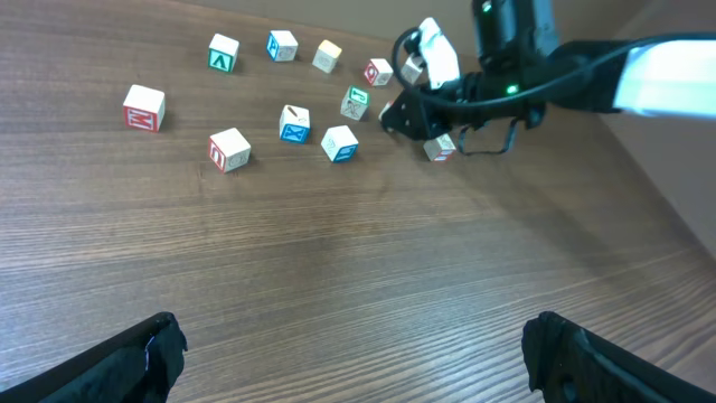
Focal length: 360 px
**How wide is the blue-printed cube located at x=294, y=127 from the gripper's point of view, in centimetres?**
It's about 3.4 centimetres across.

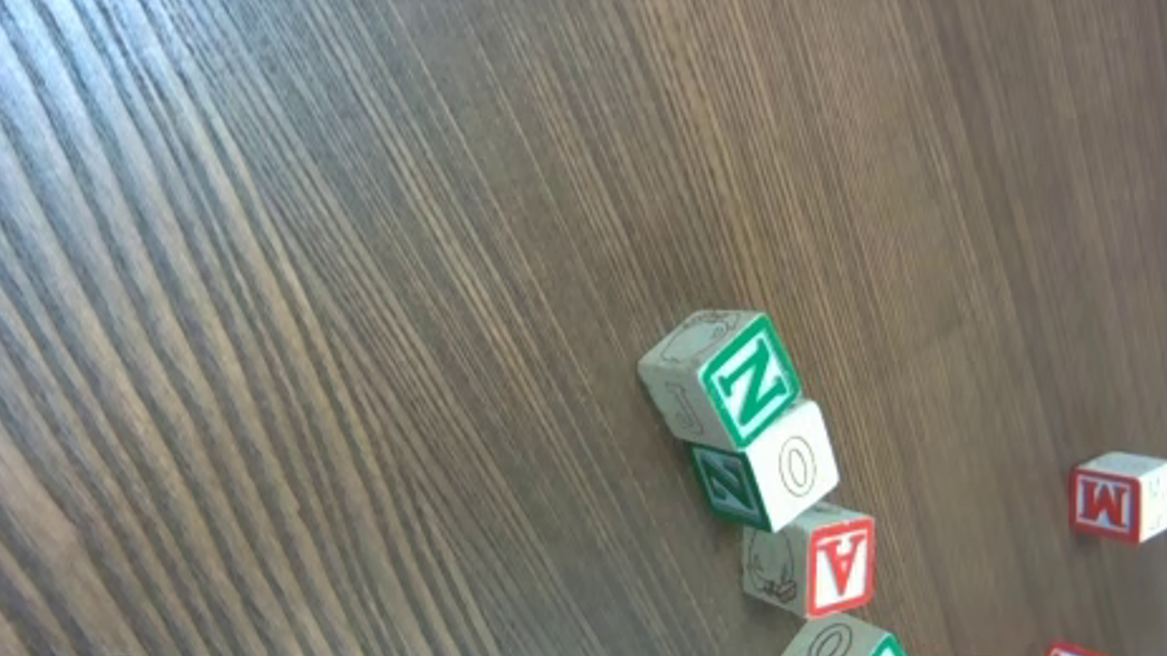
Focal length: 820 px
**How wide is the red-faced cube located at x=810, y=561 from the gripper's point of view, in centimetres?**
It's about 4.1 centimetres across.

